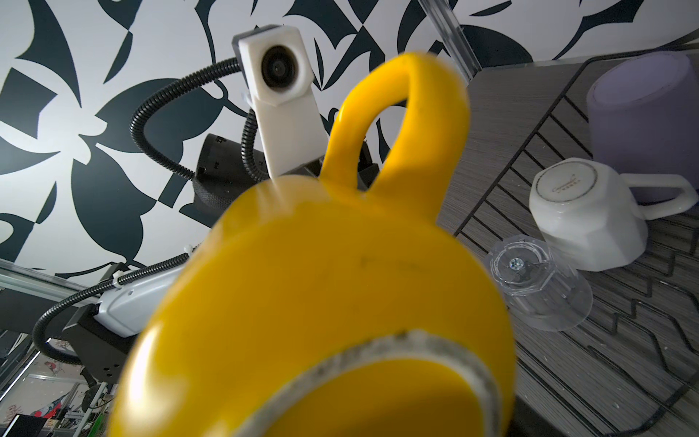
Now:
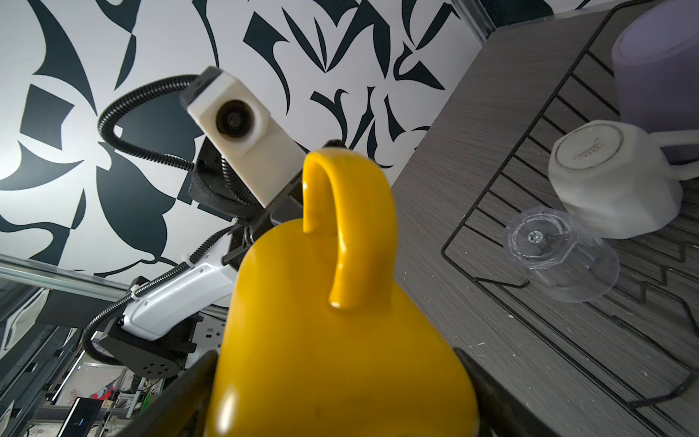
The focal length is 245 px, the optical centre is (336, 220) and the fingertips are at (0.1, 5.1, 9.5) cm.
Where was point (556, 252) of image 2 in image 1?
[535, 280]
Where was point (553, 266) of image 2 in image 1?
[533, 294]
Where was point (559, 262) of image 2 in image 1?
[538, 289]
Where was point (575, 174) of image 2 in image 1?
[553, 206]
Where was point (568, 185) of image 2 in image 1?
[547, 216]
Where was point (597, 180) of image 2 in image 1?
[574, 214]
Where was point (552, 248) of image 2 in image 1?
[531, 276]
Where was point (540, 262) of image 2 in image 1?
[521, 288]
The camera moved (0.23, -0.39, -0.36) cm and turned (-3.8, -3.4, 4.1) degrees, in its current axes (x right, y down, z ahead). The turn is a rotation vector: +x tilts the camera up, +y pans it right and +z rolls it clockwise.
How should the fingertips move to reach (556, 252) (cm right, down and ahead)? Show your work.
Same point in image 1: (535, 280)
Lens distortion: small
Without the rotation = (535, 280) rotated by (3.8, 3.4, -4.1) degrees = (561, 250)
Parallax in x = 561 − 556 = 5 px, too small to triangulate
Estimated depth ≈ 23.4 cm
Right of the camera ≈ 21.1 cm
Down from the camera ≈ 2.9 cm
From the fingertips = (right, down, depth) − fingertips = (21.1, 2.9, 23.4) − (0.1, 5.1, 9.5) = (21.0, -2.2, 13.9) cm
Between the fingers? no
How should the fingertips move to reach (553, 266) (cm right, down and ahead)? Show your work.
Same point in image 1: (533, 294)
Lens distortion: small
Without the rotation = (533, 294) rotated by (3.8, 3.4, -4.1) degrees = (559, 265)
Parallax in x = 559 − 553 = 6 px, too small to triangulate
Estimated depth ≈ 23.5 cm
Right of the camera ≈ 21.0 cm
Down from the camera ≈ 4.2 cm
From the fingertips = (right, down, depth) − fingertips = (21.0, 4.2, 23.5) − (0.1, 5.1, 9.5) = (20.9, -0.9, 14.0) cm
Between the fingers? no
